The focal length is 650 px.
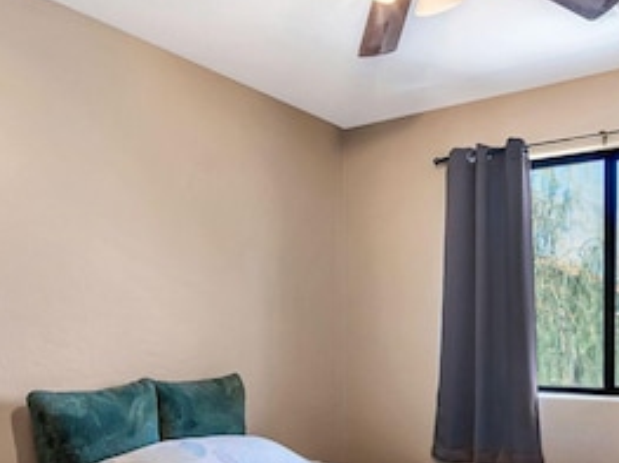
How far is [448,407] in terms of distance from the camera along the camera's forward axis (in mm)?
3171

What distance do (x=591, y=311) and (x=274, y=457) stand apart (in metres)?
1.65

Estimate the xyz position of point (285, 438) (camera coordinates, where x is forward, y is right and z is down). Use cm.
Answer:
(334, -11, 110)

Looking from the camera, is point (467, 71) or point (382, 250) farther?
point (382, 250)

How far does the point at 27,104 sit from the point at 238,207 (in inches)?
40.8

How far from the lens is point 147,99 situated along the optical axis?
292 cm

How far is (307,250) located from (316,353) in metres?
0.57

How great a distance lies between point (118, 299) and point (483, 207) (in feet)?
5.68

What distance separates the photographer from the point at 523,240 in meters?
3.06

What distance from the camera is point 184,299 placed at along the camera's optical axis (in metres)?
2.96

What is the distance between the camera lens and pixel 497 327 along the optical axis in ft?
10.1

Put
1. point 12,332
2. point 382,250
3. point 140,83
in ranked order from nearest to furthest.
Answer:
point 12,332
point 140,83
point 382,250

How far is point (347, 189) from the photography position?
12.8 ft

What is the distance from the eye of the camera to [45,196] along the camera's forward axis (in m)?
2.54

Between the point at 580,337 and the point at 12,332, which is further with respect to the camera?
the point at 580,337

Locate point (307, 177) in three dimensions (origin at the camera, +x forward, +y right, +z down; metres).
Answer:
(3.67, 0.01, -0.27)

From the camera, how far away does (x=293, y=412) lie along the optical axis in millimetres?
3395

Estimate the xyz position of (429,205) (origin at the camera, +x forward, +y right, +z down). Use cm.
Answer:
(350, 66, -12)

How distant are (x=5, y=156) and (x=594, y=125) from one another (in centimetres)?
243

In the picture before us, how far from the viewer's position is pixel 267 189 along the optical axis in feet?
11.2

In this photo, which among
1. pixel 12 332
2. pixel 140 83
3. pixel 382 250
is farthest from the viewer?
pixel 382 250

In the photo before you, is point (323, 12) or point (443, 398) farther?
point (443, 398)

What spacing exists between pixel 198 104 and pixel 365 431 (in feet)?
6.31
